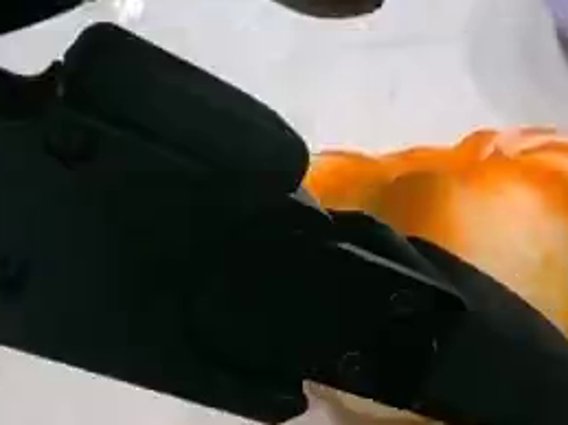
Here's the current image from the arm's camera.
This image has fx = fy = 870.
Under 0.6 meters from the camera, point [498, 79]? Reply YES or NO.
YES
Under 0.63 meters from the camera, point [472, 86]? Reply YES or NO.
YES
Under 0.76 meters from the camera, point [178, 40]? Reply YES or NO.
YES
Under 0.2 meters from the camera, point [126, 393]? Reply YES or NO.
NO
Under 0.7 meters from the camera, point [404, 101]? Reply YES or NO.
YES
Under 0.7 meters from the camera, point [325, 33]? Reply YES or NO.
YES
